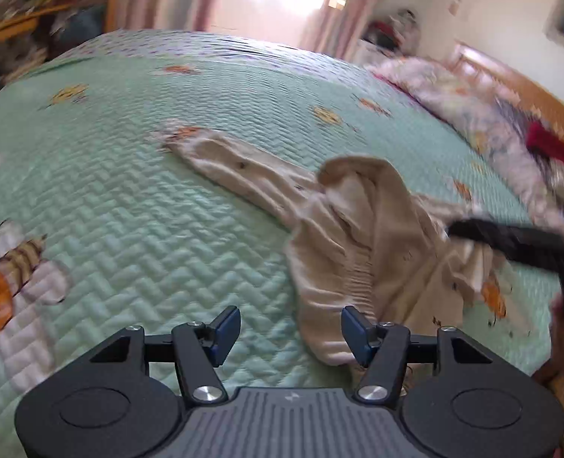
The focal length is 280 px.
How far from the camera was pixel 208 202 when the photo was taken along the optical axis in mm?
298

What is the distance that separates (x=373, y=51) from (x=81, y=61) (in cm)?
223.4

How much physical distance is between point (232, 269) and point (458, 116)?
120.9 cm

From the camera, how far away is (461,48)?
1416 mm

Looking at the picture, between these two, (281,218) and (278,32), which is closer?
(281,218)

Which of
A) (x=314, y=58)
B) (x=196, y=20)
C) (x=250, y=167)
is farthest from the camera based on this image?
(x=196, y=20)

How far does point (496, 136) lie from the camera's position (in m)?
0.810

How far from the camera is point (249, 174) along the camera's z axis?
34.5 cm

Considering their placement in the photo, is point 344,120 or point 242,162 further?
point 344,120

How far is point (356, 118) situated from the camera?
0.658 meters

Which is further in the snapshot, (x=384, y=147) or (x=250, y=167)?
(x=384, y=147)

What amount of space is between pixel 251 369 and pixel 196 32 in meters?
1.671

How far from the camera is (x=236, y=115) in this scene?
0.488 metres

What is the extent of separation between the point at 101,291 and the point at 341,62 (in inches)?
68.82

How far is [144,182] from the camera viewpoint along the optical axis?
29.6 cm

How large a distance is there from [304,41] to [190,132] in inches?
92.09

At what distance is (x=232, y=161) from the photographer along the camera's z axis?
1.158 ft

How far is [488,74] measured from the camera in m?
1.246

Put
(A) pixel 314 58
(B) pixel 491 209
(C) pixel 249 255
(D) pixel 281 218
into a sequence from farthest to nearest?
1. (A) pixel 314 58
2. (B) pixel 491 209
3. (D) pixel 281 218
4. (C) pixel 249 255

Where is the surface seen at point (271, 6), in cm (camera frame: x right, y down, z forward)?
(-10.7, -194.9, 189.5)

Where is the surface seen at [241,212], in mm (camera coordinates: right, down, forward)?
(-43, -18, 299)

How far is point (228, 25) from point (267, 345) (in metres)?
2.574

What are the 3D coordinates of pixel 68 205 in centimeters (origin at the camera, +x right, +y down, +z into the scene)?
(-23.5, -3.0, 24.4)
